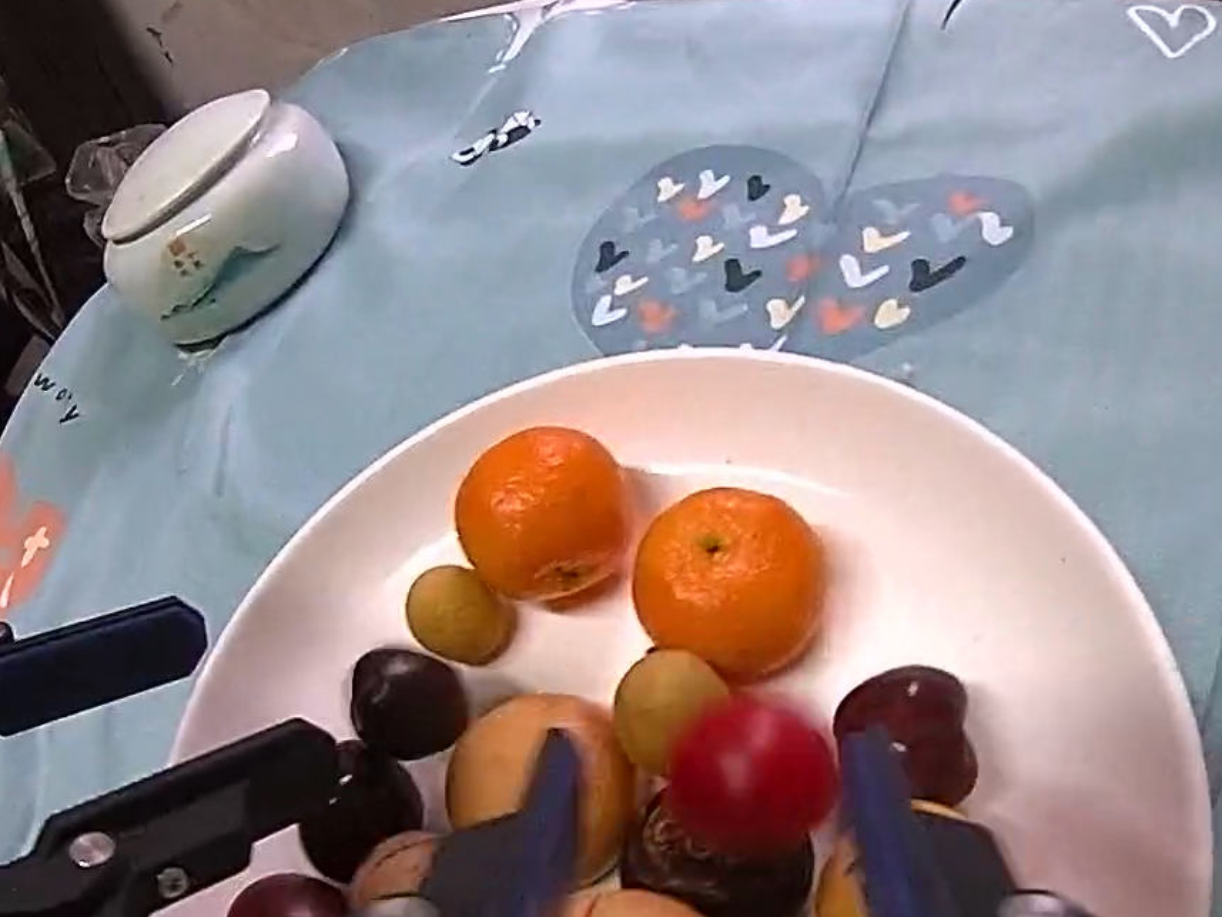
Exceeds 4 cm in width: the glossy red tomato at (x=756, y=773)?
no

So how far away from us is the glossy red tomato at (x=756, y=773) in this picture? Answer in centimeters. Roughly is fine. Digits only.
14

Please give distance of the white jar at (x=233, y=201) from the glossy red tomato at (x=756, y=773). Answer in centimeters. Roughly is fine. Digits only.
35

